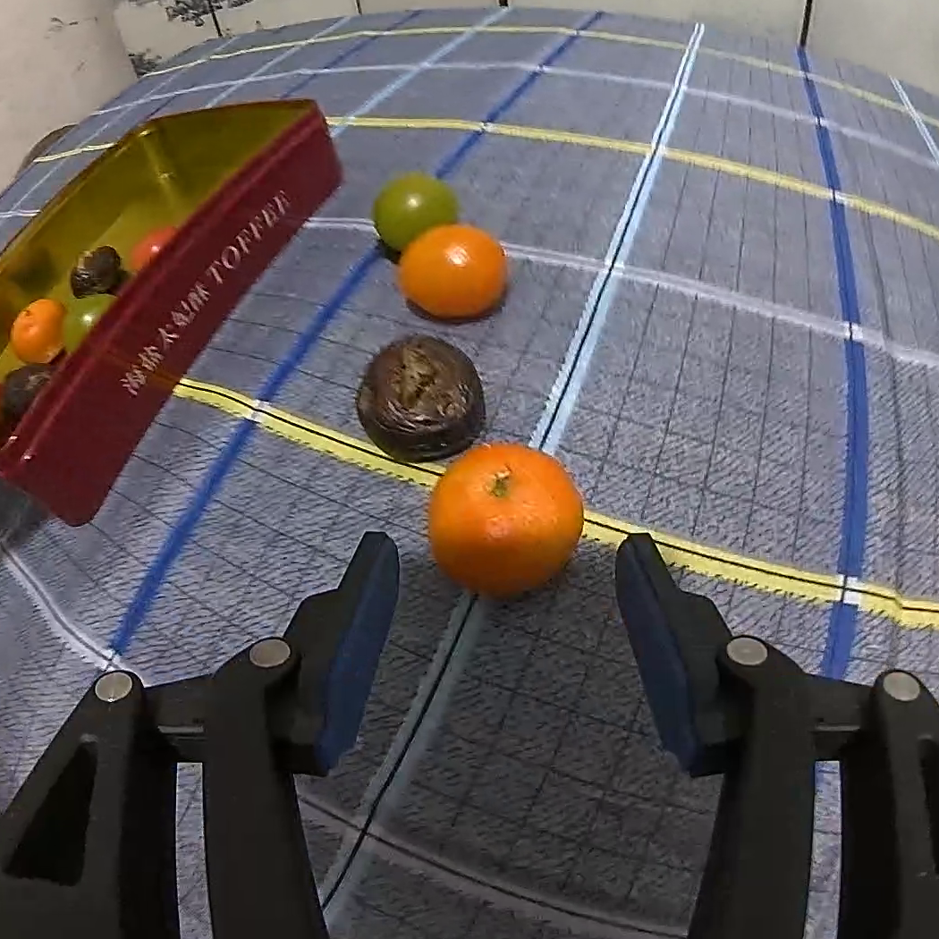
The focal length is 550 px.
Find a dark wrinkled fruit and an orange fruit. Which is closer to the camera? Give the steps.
Dark wrinkled fruit: pixel (421, 393), depth ≈ 16.4 cm
Orange fruit: pixel (506, 511), depth ≈ 13.0 cm
Depths: 13.0 < 16.4
Closer: orange fruit
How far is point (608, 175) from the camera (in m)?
0.262
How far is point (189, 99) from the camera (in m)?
0.438
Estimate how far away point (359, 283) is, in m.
0.226
